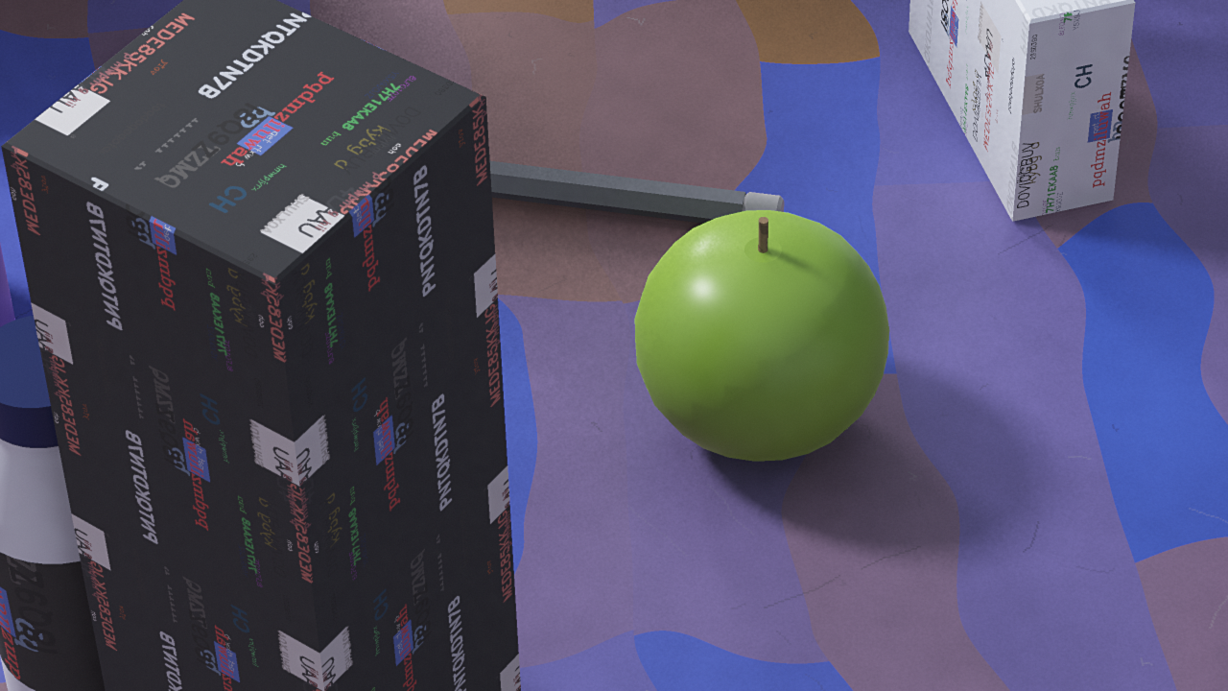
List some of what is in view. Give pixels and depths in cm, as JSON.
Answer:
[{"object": "pencil", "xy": [623, 194], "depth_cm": 96.0}]

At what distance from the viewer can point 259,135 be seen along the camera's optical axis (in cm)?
69.1

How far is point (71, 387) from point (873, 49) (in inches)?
13.97

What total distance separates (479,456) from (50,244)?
0.113 m

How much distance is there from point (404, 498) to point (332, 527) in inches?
1.02

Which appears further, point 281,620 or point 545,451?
point 545,451

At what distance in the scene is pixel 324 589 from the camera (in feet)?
2.388

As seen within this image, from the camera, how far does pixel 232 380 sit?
27.23 inches

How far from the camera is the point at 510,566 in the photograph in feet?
2.620

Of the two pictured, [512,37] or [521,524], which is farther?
[512,37]

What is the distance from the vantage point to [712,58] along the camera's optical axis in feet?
3.328

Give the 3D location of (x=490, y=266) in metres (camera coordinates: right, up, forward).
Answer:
(-0.026, 0.017, 0.731)

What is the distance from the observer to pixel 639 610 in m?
0.863

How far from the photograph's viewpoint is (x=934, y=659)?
0.849m

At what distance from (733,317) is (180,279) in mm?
211

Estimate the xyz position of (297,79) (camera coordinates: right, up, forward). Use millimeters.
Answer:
(-64, 54, 703)

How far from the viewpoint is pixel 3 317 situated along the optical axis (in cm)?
91.1

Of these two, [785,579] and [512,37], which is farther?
[512,37]
